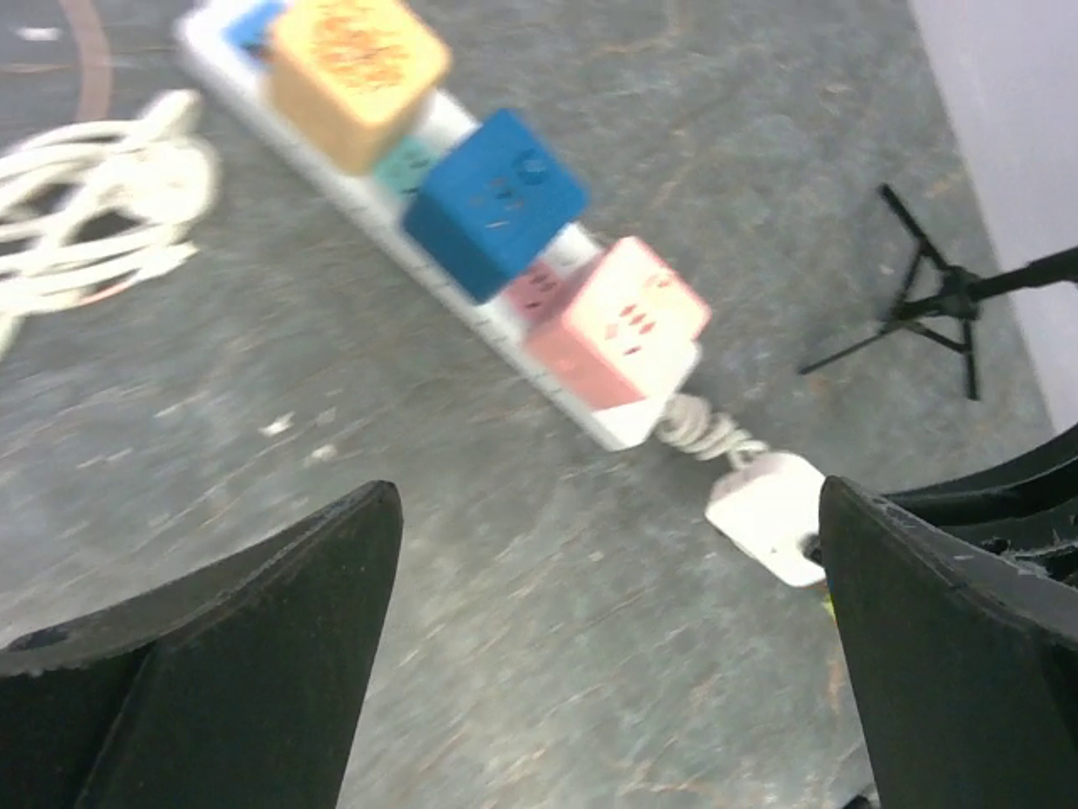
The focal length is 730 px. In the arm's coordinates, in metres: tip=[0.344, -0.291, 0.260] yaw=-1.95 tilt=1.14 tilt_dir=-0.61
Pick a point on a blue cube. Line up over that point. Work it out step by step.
Blue cube: pixel (497, 201)
Where the gripper would land: (387, 532)
Gap right in the image ≈ 0.022 m
Gap up in the image ≈ 0.142 m
Image right, in the arm's axes = (cos(yaw), sin(yaw)) = (cos(-1.95), sin(-1.95)) = (-0.370, -0.929)
Image up, in the arm's axes = (-sin(yaw), cos(yaw)) = (0.929, -0.370)
Move = gap right × image right + gap up × image up = 0.022 × (-0.370, -0.929) + 0.142 × (0.929, -0.370) = (0.124, -0.073) m
Target = tip + move = (0.344, -0.291) + (0.124, -0.073) = (0.468, -0.364) m
Length of the move = √(0.124² + (-0.073)²) = 0.144 m
Already lined up (within 0.02 m)? 0.144 ≥ 0.02, so no
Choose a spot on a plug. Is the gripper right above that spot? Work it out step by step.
Plug: pixel (760, 513)
Where the gripper would land: (387, 532)
Gap right in the image ≈ 0.150 m
Gap up in the image ≈ 0.007 m
Image right, in the arm's axes = (cos(yaw), sin(yaw)) = (cos(-1.95), sin(-1.95)) = (-0.370, -0.929)
Image up, in the arm's axes = (-sin(yaw), cos(yaw)) = (0.929, -0.370)
Move = gap right × image right + gap up × image up = 0.150 × (-0.370, -0.929) + 0.007 × (0.929, -0.370) = (-0.049, -0.142) m
Target = tip + move = (0.344, -0.291) + (-0.049, -0.142) = (0.295, -0.433) m
Length of the move = √((-0.049)² + (-0.142)²) = 0.150 m
Lined up (within 0.02 m)? 0.150 ≥ 0.02, so no
